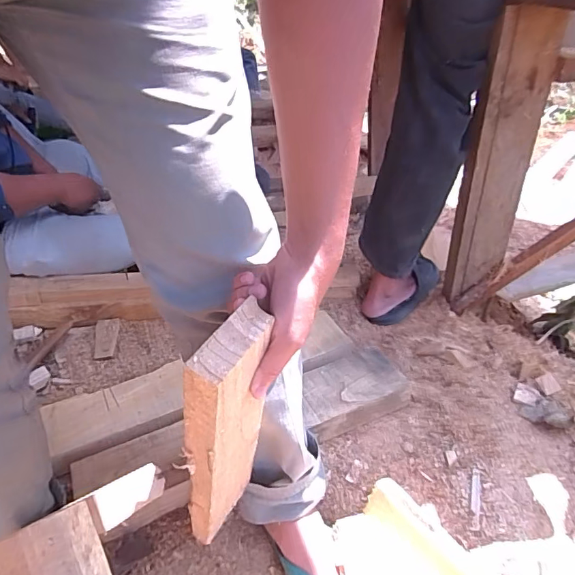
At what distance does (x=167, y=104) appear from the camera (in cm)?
38.4

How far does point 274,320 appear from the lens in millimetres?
381

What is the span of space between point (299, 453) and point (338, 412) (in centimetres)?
23.7

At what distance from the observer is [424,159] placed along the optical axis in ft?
2.709

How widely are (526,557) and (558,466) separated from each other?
0.177 meters

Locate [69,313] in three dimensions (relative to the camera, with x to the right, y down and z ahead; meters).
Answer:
(-0.503, 0.060, 1.066)

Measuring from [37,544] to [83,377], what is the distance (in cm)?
65.4

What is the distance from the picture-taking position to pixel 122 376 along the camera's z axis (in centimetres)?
97.3

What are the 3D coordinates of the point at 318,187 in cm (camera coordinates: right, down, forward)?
(2.5, -8.0, 37.0)

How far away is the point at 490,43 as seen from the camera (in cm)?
76.9

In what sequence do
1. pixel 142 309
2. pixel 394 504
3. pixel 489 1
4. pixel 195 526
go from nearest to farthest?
pixel 195 526 → pixel 394 504 → pixel 489 1 → pixel 142 309

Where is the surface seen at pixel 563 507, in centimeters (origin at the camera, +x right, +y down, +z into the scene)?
(41.1, 32.9, 69.0)

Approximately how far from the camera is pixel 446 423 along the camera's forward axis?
2.622 ft

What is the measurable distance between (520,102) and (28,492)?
0.955 meters

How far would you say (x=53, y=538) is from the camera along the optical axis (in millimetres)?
351

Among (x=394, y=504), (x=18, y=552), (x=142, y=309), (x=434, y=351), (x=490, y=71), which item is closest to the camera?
(x=18, y=552)

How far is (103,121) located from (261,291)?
197 mm

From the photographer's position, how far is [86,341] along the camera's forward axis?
3.400ft

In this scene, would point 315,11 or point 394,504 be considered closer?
point 315,11

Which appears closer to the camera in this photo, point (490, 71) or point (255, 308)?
point (255, 308)

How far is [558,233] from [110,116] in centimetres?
97.2

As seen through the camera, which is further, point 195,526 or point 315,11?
point 195,526

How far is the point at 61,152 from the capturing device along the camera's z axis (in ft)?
5.151
